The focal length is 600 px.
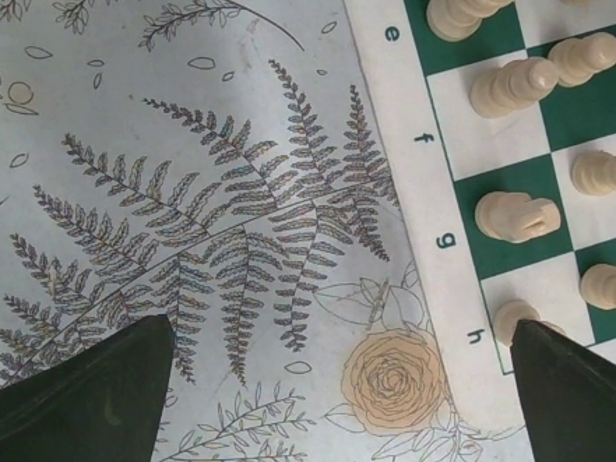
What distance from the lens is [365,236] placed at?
21.0 centimetres

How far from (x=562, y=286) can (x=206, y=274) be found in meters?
0.128

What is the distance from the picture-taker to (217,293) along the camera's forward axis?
0.689ft

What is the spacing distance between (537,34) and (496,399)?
132mm

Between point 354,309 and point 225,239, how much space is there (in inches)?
2.01

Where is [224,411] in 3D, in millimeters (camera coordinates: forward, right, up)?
(214, -30, -64)

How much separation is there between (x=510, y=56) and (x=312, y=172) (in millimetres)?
80

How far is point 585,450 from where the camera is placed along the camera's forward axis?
99 millimetres

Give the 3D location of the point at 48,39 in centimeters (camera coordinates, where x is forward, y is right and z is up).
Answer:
(20.0, -8.2, 6.1)

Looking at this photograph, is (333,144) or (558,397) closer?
(558,397)

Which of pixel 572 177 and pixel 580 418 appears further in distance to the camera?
pixel 572 177

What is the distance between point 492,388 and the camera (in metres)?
0.216

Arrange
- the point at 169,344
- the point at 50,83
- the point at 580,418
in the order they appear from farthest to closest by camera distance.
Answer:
the point at 50,83
the point at 169,344
the point at 580,418

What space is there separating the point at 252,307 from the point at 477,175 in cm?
9.2

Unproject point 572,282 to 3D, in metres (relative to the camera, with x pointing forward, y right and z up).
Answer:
(0.213, 0.097, -0.019)

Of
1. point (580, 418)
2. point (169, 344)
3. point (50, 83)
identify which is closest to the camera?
point (580, 418)

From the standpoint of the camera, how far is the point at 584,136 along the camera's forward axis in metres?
0.208

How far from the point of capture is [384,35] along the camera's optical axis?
0.203m

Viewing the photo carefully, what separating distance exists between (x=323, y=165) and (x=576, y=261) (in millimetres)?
99

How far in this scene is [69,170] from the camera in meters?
0.204

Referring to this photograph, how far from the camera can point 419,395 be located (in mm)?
216

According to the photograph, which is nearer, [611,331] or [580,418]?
[580,418]

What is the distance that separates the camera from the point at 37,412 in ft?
0.289
